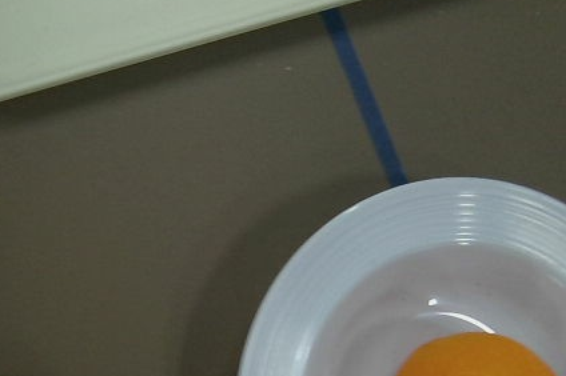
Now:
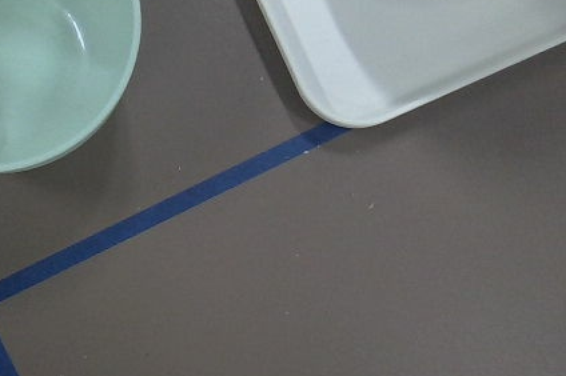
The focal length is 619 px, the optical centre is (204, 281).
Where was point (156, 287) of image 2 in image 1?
out of view
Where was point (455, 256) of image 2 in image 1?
[85, 265]
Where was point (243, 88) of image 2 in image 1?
out of view
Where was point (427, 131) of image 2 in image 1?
[69, 118]
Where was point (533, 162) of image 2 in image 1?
[192, 167]
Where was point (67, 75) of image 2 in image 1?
out of view
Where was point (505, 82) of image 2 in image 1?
[170, 73]
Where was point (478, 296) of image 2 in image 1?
[107, 314]
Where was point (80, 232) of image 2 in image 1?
out of view
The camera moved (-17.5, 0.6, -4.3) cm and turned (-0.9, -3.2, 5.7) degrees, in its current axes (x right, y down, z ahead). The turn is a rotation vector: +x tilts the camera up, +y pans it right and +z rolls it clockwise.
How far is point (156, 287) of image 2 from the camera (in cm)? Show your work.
In image 1: out of view, so can't triangulate
Estimated depth ≈ 32.0 cm
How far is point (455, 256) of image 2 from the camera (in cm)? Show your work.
In image 1: (85, 265)
Lens distortion: small
Without the rotation = (85, 265) rotated by (0.9, 3.2, -5.7) degrees = (119, 266)
Parallax in x = 119 - 455 = -336 px
Pixels from centre = 119 - 204 = -85 px
Depth = (focal length × move right - pixels from centre × move ahead) / parallax = (619 × (-17.5) - (-85) × (-4.3)) / (-336) = (-10832.5 - 365.5) / (-336) = -11198 / (-336) = 33.3 cm
